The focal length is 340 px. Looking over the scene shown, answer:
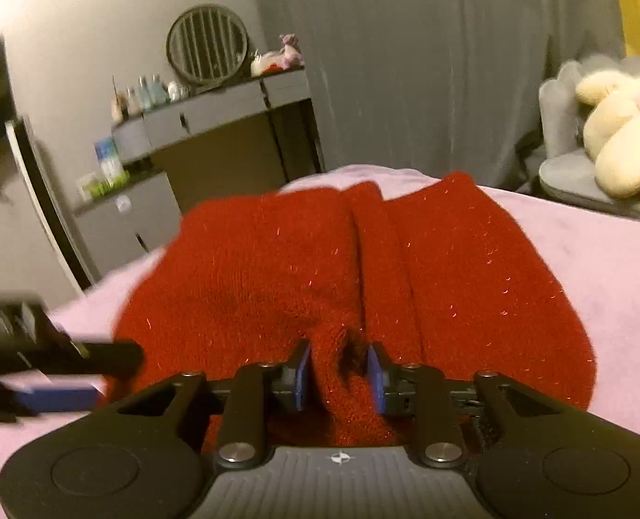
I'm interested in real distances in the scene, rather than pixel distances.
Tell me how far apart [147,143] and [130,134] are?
0.288 ft

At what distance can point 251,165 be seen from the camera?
74.13 inches

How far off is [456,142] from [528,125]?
27.9cm

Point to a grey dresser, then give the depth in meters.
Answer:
[222,109], 1.308 meters

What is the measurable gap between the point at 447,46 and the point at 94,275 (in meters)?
1.646

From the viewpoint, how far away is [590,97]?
1.969 ft

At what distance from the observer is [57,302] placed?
140.3 centimetres

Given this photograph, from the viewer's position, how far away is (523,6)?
2.234 ft

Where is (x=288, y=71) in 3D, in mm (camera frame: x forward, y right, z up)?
(1484, -161, 890)

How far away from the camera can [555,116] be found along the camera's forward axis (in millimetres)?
681

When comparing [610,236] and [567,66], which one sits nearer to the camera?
[610,236]

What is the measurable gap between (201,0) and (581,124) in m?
1.774

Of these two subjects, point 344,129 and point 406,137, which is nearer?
point 406,137

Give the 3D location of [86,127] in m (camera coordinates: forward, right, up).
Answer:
(1.249, -1.067, 0.603)

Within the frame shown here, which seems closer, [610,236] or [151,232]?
[610,236]

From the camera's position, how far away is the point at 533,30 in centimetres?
70.4

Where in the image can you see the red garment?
(383,270)

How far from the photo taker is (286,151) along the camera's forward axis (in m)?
1.915

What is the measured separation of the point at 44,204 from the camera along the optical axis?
1072 mm
